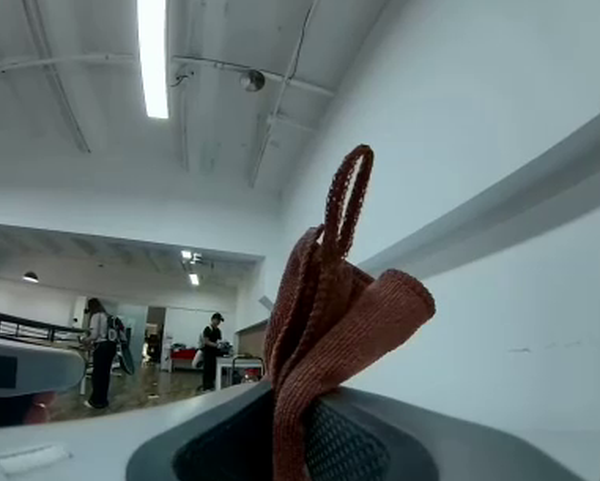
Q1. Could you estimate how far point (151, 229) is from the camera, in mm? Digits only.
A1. 2407

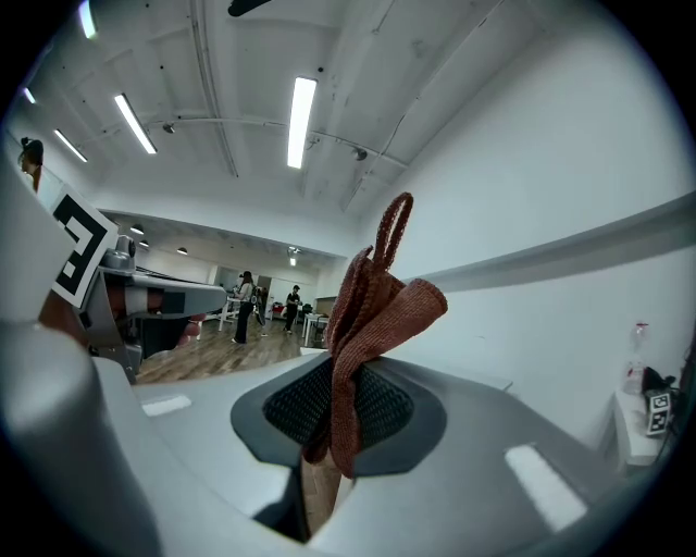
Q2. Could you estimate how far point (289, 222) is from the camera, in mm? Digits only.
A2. 2832

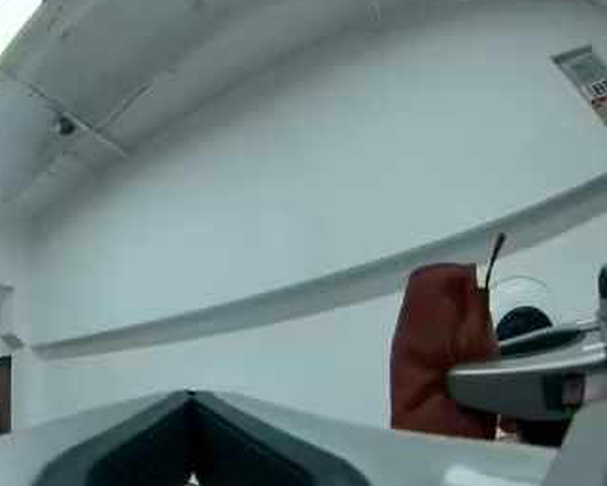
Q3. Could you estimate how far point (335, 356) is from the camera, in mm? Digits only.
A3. 1433

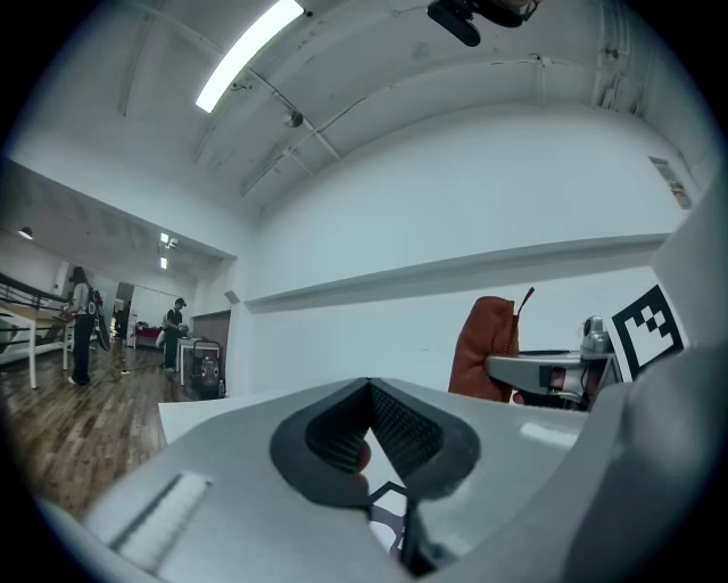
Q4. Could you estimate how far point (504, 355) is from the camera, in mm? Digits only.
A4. 154

